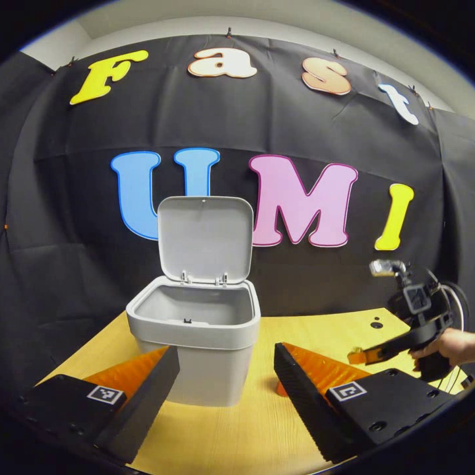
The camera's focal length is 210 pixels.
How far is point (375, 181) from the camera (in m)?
0.572
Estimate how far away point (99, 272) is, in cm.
71.2
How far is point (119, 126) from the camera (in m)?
0.519
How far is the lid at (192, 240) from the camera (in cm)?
45.2
